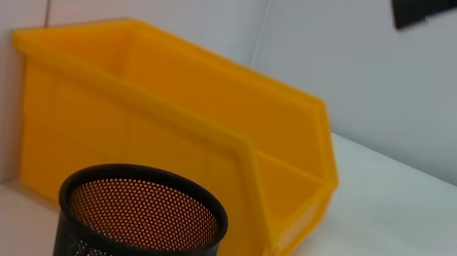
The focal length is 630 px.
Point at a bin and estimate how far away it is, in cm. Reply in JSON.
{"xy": [120, 92], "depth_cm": 40.1}
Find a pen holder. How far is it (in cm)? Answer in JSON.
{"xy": [141, 230], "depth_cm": 35.7}
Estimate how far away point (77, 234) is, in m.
0.284
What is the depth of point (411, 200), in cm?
69.9
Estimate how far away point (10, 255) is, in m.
0.409
